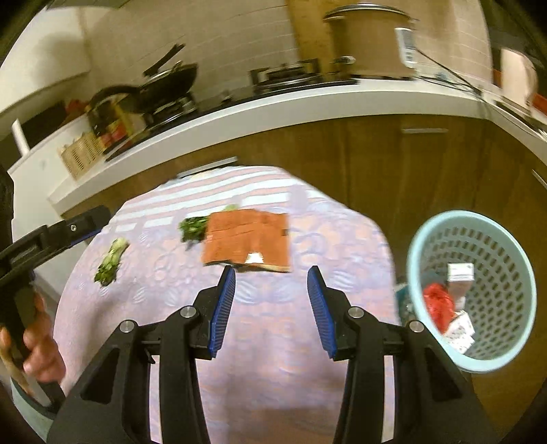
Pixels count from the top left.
In camera coordinates, the orange wrapper at 247,240 has a depth of 0.236 metres.
The red bag at 437,303 is at a depth of 0.286 metres.
Of the pale green vegetable scrap at 111,261 and the white countertop at 273,109, the camera is closer to the pale green vegetable scrap.
The spot at pixel 273,52 sits 0.675 metres from the camera.
In the real scene, the pink patterned tablecloth at 273,324 and the pale green vegetable scrap at 111,261 are separated by 0.286 metres, point to point.
For the spot at pixel 363,196 versus the pink patterned tablecloth at 273,324, the deeper object is the spot at pixel 363,196.
The white countertop at 273,109 lies at a distance from the red bag at 437,303 of about 0.477 metres.
